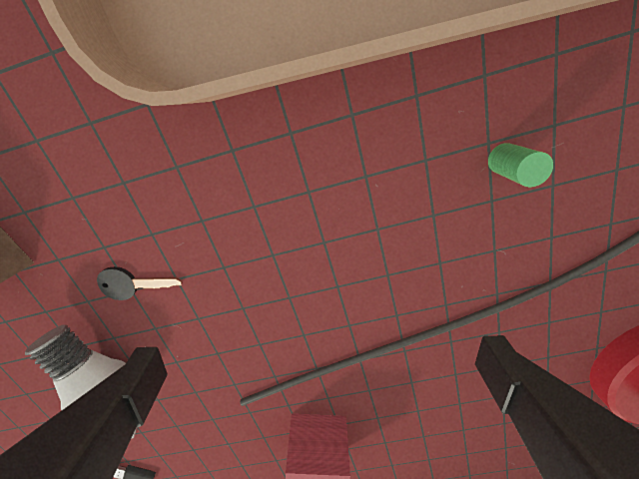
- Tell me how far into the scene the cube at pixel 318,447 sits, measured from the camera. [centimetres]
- roughly 24.3 cm
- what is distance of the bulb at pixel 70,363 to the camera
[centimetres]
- roughly 20.6 cm
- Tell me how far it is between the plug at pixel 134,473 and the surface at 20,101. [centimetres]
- roughly 31.8 cm
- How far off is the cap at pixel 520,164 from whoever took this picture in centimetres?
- roughly 14.9 cm
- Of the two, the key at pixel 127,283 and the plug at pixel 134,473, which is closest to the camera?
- the key
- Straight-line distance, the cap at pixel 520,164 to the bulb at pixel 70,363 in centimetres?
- roughly 28.7 cm
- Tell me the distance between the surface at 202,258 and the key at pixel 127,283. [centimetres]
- roughly 5.4 cm
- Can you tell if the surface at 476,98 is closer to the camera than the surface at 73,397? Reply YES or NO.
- YES
